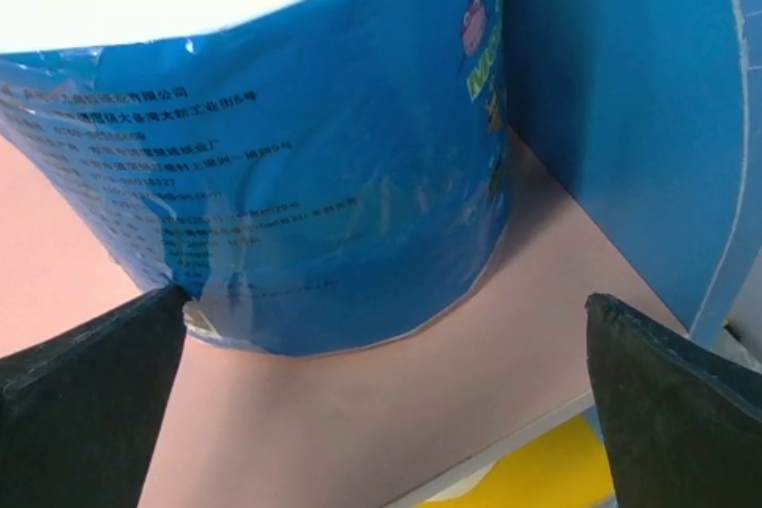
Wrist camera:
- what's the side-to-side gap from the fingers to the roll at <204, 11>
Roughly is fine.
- Lining my fingers up with the roll at <204, 11> takes a sideways move of 2 centimeters to the left.
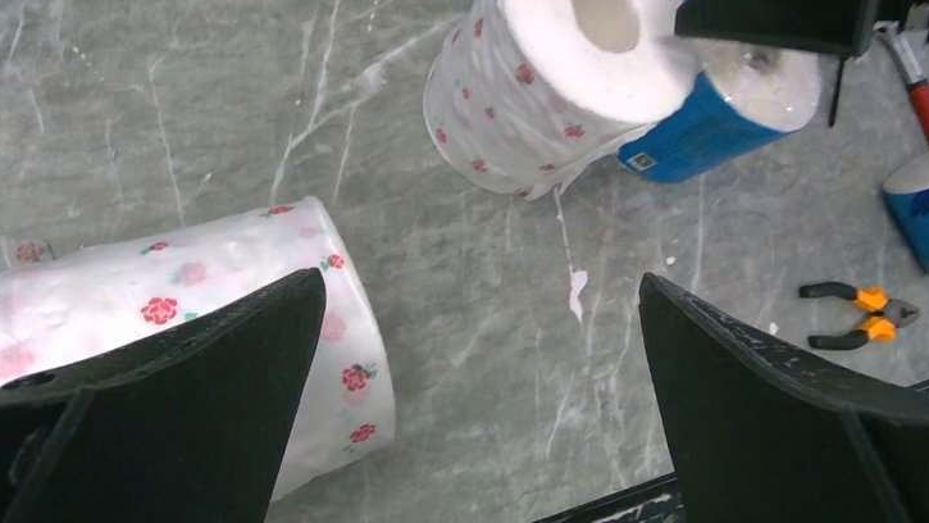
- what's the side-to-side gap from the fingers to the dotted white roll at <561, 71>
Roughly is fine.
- Lining my fingers up with the dotted white roll at <561, 71> takes a sideways move of 3 centimeters to the right.
